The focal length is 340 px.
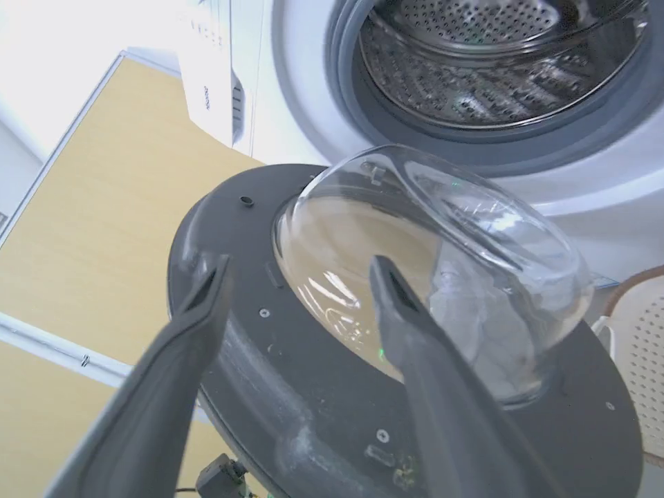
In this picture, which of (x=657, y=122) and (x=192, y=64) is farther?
(x=192, y=64)

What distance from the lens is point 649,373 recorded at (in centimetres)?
48.9

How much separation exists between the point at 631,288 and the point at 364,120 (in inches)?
17.48

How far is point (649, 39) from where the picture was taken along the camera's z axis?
331 millimetres

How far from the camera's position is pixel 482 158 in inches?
19.38

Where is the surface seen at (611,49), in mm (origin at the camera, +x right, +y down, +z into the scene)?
(281, -201, 357)

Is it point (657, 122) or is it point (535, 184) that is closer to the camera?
point (657, 122)

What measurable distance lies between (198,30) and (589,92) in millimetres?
474

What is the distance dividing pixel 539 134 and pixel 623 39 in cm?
13.1

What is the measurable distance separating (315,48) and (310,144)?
6.57 inches

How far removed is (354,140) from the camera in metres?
0.534

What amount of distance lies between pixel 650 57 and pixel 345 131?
33.6cm

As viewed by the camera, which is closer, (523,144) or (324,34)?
(324,34)

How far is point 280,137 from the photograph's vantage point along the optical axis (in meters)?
0.571

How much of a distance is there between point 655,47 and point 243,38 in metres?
0.418

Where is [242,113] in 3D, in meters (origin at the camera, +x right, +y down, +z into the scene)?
(-0.149, -0.225, 0.547)

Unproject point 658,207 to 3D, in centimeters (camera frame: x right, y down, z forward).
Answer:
(41.9, -5.4, 46.7)

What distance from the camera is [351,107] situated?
0.481 meters

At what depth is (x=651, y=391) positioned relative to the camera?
1.576 feet

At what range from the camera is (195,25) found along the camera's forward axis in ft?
1.358

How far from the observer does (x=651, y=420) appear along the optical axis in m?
0.451
